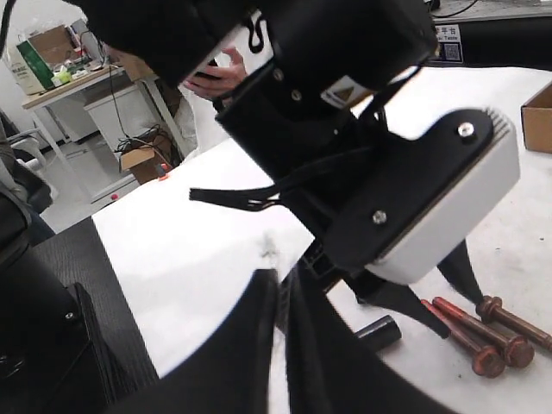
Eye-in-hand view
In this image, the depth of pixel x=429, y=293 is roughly 32 centimetres.
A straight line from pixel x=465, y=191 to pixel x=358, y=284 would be 10 centimetres long.
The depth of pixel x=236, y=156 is 70 centimetres.
